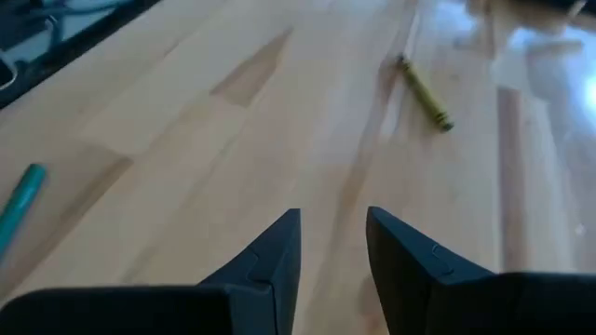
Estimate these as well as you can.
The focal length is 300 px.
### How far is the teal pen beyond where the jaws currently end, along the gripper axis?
~4.2 cm

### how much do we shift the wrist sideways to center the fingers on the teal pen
left: 15.2 cm

